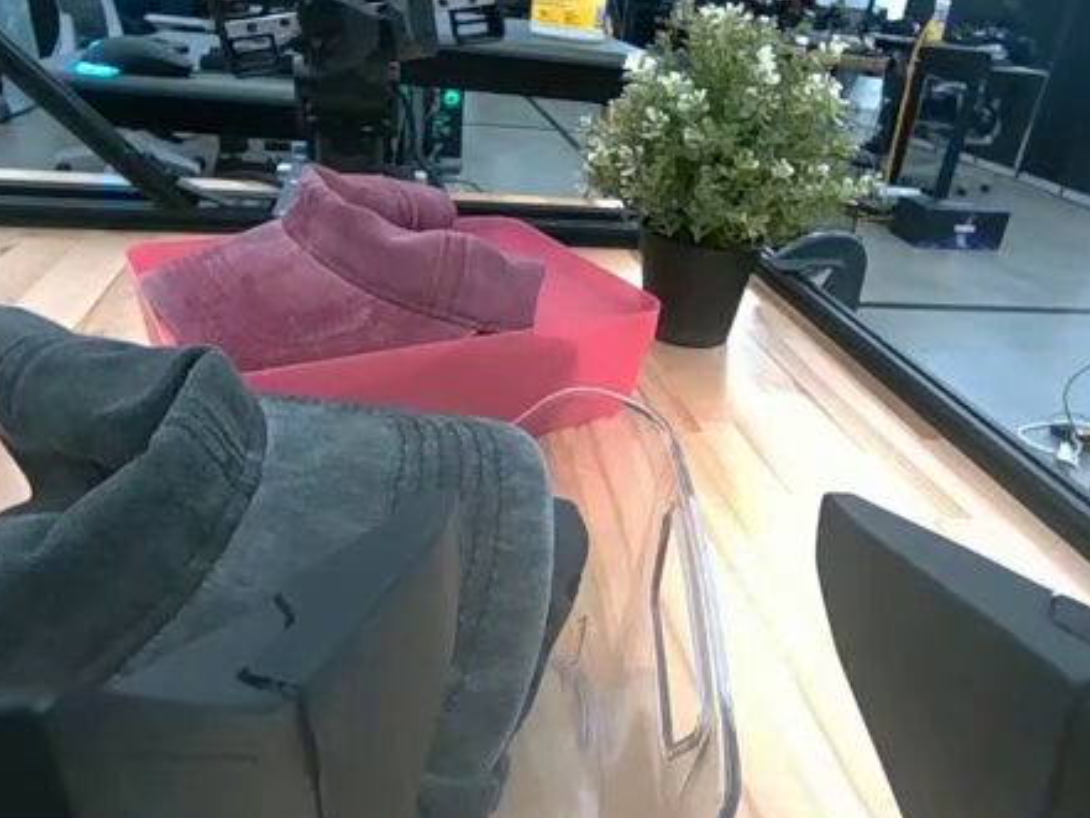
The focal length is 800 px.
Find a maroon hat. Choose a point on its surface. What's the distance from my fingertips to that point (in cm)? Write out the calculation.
Where the fingertips would meet: pixel (649, 529), depth ≈ 10.9 cm
Maroon hat: pixel (327, 285), depth ≈ 39.0 cm
Ahead = object depth − fingertip depth = 39.0 − 10.9 = 28.1 cm
Right of the fingertips ≈ -13.0 cm
Down from the fingertips ≈ -7.1 cm
Total distance = √(ahead² + right² + down²) = √(28.1² + (-13.0)² + (-7.1)²) = 31.8 cm
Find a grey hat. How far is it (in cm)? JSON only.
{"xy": [208, 485], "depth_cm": 18.3}
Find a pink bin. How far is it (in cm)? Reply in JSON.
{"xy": [475, 376], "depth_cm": 39.8}
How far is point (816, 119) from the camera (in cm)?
47.7
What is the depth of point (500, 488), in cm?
21.6
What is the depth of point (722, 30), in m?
0.49
